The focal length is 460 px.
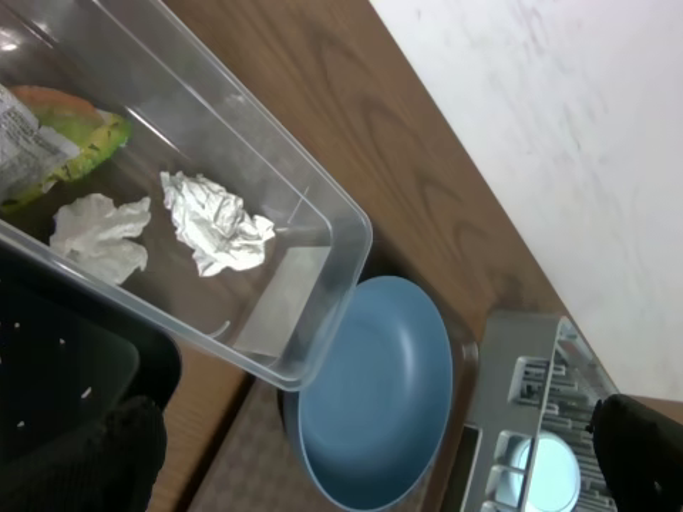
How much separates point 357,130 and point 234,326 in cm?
23.7

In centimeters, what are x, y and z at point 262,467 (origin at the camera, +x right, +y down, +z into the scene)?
(-6.2, 16.9, 37.3)

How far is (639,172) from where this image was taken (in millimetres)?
530

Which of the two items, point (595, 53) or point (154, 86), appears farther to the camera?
point (595, 53)

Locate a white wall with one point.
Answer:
(629, 157)

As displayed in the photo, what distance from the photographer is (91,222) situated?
0.272 metres

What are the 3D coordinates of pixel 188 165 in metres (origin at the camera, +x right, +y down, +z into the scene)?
(-0.107, -0.064, 0.336)

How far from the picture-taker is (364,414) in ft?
1.480

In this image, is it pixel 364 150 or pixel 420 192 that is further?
pixel 420 192

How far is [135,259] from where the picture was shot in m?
0.295

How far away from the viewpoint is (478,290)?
620 millimetres

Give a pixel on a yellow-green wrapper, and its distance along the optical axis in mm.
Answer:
(53,135), 257 mm

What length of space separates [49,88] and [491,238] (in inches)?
21.30

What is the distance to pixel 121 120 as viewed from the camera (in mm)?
286

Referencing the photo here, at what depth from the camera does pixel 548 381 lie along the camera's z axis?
1.749 feet

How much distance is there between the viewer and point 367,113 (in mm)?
486

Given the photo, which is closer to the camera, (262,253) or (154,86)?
(154,86)

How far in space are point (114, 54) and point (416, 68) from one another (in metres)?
0.361

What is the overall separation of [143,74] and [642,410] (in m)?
0.300
